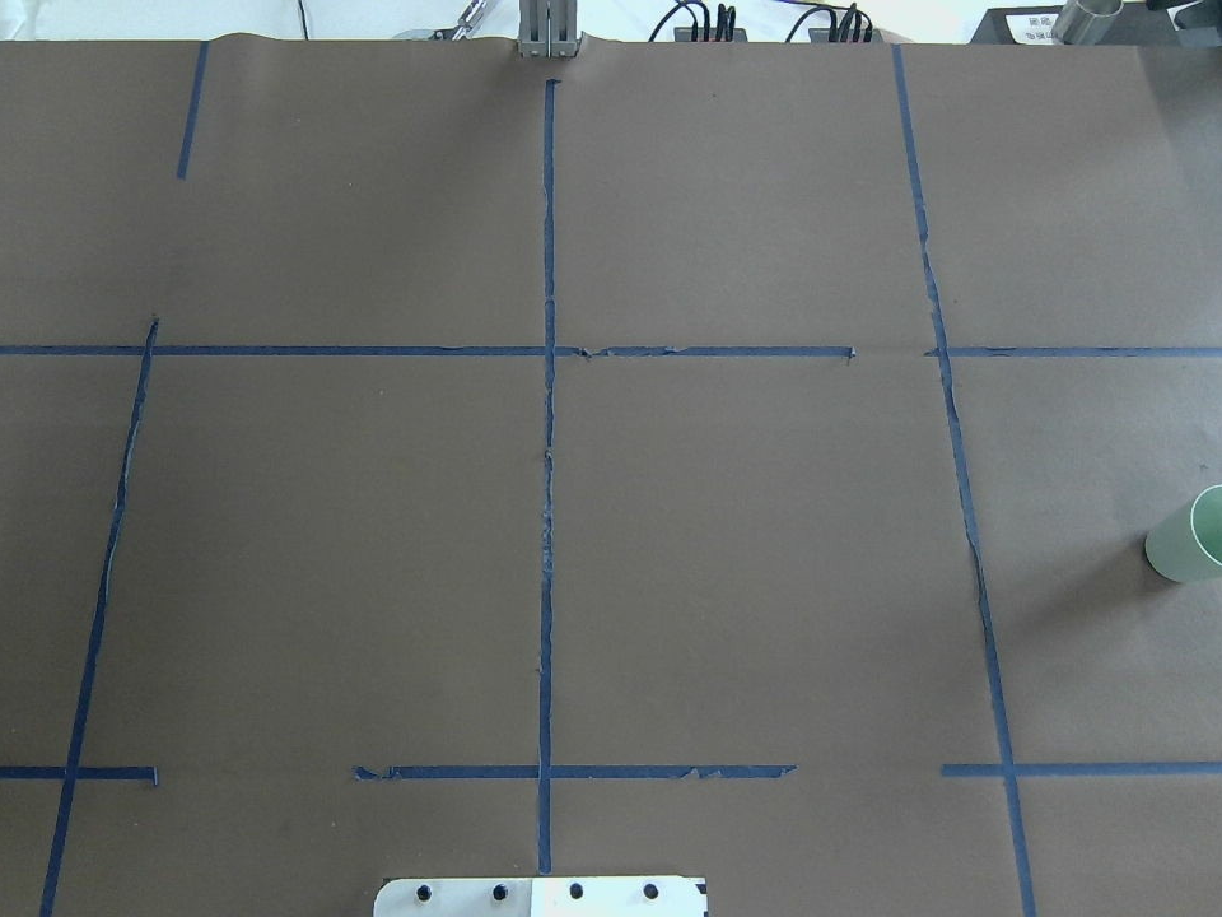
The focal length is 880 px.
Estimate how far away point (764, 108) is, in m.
1.012
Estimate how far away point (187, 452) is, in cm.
85.7
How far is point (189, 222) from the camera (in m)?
0.946
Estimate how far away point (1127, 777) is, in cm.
76.3
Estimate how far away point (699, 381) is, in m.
0.890
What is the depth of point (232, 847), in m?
0.733
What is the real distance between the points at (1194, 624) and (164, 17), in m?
1.405
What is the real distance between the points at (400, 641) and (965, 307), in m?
0.665
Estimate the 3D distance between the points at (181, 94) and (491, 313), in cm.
46.1
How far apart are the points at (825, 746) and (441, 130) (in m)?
0.753
